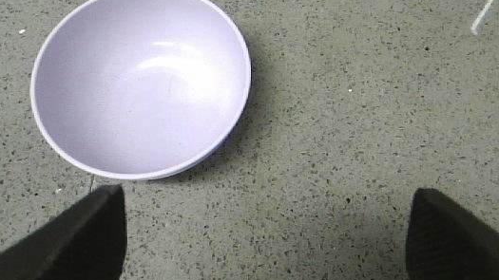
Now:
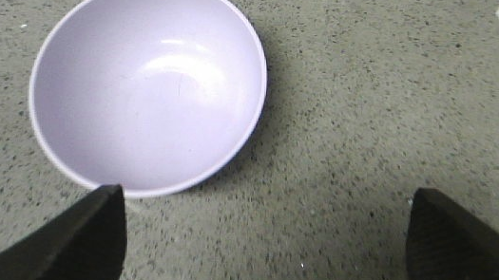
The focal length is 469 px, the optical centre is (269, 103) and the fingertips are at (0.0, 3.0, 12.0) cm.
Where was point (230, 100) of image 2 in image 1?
[216, 98]
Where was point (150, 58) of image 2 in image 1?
[143, 59]
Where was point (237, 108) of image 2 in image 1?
[222, 105]
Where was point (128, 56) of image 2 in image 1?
[122, 58]
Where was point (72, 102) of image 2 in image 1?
[69, 99]
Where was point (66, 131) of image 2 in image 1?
[64, 125]
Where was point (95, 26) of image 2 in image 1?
[91, 29]
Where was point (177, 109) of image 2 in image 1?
[167, 107]
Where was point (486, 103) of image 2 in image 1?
[452, 100]
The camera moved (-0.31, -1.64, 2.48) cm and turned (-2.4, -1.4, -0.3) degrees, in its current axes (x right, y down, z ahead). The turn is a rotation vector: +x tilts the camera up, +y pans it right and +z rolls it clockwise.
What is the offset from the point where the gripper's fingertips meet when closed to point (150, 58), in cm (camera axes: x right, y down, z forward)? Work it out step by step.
In image 1: (143, 59)
Lens distortion: small
With the camera's turn undone = (143, 59) rotated by (2.4, 1.4, 0.3) degrees = (155, 39)
Shift in y = 39 - 58 = -19 px
Pixels from centre = 39 - 103 = -64 px
Depth = (focal length * move down - pixels from centre * move ahead) / shift = (469 * (-1.64) - (-64) * 2.48) / (-19) = (-769.16 - (-158.72)) / (-19) = -610.44 / (-19) = 32.1 cm
Right of the camera = (x - centre x) * depth / focal length = (150 - 269) * 32.1 / 469 = -8.1 cm
Down from the camera = (y - centre y) * depth / focal length = (58 - 103) * 32.1 / 469 = -3.1 cm
From the fingertips = (right, down, depth) - fingertips = (-8.1, -3.1, 32.1) - (0.0, 3.0, 12.0) = (-8.1, -6.1, 20.1) cm
If I closed now, would that point be between the fingertips? no
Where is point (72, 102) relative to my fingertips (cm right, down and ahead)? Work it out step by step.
In image 1: (69, 99)
Lens distortion: small
With the camera's turn undone = (69, 99) rotated by (2.4, 1.4, 0.3) degrees = (82, 78)
Shift in y = 78 - 102 = -24 px
Pixels from centre = 78 - 103 = -25 px
Depth = (focal length * move down - pixels from centre * move ahead) / shift = (469 * (-1.64) - (-25) * 2.48) / (-24) = (-769.16 - (-62)) / (-24) = -707.16 / (-24) = 29.5 cm
Right of the camera = (x - centre x) * depth / focal length = (72 - 269) * 29.5 / 469 = -12.4 cm
Down from the camera = (y - centre y) * depth / focal length = (102 - 103) * 29.5 / 469 = -0.1 cm
From the fingertips = (right, down, depth) - fingertips = (-12.4, -0.1, 29.5) - (0.0, 3.0, 12.0) = (-12.4, -3.1, 17.5) cm
If I closed now, would that point be between the fingertips? no
